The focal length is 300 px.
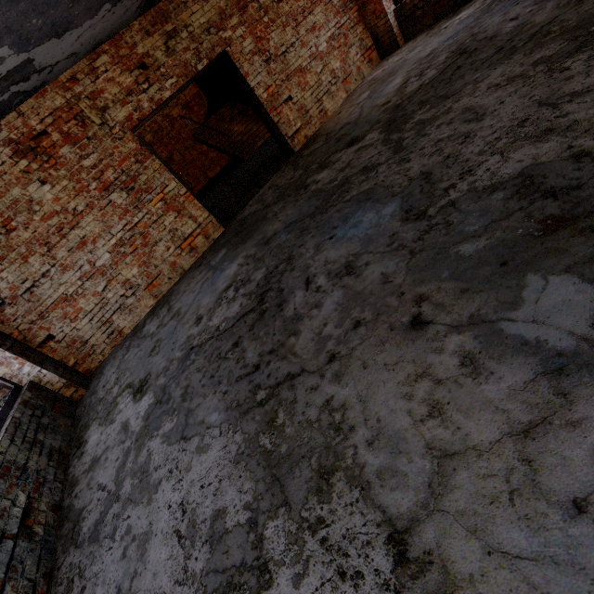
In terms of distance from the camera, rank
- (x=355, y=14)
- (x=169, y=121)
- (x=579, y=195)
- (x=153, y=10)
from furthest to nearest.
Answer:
(x=169, y=121)
(x=355, y=14)
(x=153, y=10)
(x=579, y=195)

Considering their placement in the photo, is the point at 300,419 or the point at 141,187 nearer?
the point at 300,419

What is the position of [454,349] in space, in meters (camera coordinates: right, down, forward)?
(0.78, 0.26, 1.47)

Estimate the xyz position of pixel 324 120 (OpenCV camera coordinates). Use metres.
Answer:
(0.64, -4.10, 6.89)

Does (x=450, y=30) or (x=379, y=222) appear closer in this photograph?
(x=379, y=222)

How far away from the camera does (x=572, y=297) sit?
1294mm

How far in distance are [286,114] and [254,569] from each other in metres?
7.18

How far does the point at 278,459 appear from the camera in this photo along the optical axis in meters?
1.67

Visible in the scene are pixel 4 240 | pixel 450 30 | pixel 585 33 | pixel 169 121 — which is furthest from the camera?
pixel 169 121

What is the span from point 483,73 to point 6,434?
21.1ft

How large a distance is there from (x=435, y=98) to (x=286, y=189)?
97.4 inches

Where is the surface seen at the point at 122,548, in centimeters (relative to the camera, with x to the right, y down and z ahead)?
(-116, 167, 197)

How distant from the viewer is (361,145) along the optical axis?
4254mm

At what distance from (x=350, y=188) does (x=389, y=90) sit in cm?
308

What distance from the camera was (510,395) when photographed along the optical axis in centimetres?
120

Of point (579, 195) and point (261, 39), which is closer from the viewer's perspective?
point (579, 195)

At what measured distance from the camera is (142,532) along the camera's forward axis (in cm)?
196

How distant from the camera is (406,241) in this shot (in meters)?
2.24

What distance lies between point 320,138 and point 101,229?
4.41 meters

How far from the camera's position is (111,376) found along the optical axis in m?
4.39

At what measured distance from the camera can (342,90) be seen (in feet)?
23.1

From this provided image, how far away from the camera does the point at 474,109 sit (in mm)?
2912

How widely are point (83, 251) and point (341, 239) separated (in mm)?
4381
